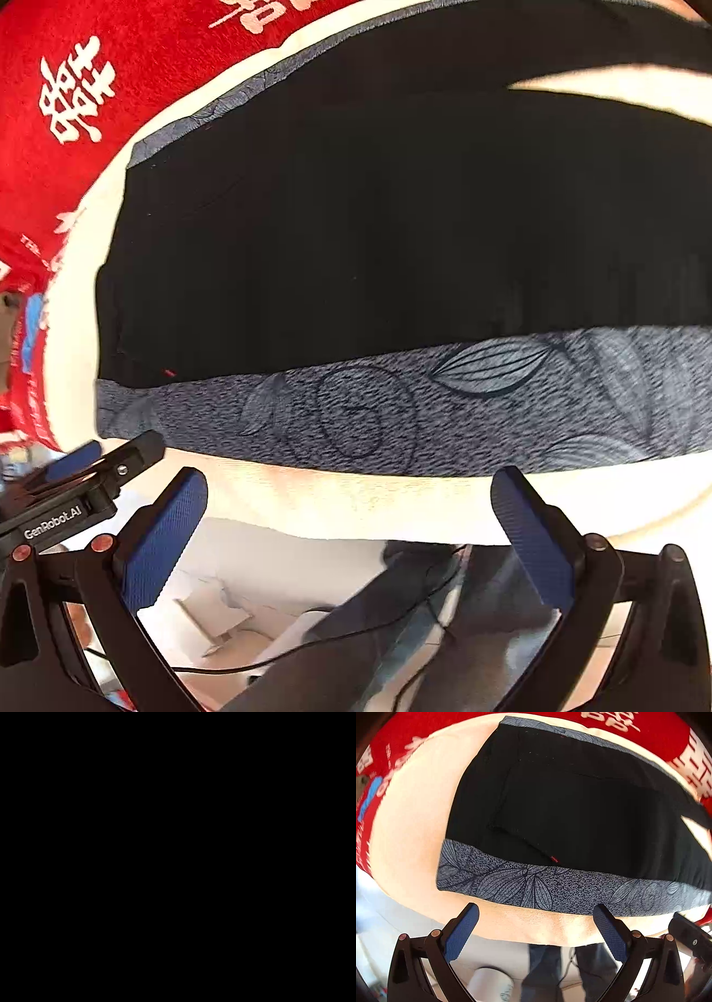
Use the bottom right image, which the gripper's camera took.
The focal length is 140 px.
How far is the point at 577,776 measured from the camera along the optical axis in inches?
7.85

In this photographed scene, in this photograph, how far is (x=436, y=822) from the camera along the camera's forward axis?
193mm

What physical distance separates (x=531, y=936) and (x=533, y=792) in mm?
222

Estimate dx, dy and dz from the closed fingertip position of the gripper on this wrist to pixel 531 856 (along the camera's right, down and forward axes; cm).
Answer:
(-0.4, -4.5, 5.9)

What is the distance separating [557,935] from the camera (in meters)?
0.187

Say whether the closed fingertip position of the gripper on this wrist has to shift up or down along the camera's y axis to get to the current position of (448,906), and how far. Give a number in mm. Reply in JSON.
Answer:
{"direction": "down", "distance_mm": 36}

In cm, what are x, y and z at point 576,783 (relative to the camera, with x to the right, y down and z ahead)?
(7.2, -13.7, 19.8)

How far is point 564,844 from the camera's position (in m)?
0.190

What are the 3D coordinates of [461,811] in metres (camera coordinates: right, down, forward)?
(-0.120, -0.085, 0.191)

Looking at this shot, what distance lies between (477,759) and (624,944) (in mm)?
331

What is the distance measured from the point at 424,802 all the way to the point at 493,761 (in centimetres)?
16.4

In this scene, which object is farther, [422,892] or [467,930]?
[422,892]

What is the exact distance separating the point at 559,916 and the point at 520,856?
0.102 meters

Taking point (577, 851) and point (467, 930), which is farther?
point (577, 851)

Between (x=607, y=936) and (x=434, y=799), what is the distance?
33.1 centimetres

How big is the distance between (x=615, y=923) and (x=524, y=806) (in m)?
0.190

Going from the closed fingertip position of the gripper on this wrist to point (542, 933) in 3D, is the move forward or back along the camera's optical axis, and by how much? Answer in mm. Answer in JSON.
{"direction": "forward", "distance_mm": 57}

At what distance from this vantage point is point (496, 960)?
62.6 centimetres

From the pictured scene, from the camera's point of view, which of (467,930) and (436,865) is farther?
(436,865)

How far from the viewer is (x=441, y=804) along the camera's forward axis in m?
0.195

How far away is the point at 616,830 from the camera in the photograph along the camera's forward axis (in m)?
0.187

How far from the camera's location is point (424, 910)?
191 mm

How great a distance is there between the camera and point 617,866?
178 millimetres

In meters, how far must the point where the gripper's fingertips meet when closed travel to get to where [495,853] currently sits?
0.093

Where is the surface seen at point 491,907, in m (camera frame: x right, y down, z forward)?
(-0.063, 0.063, 0.187)
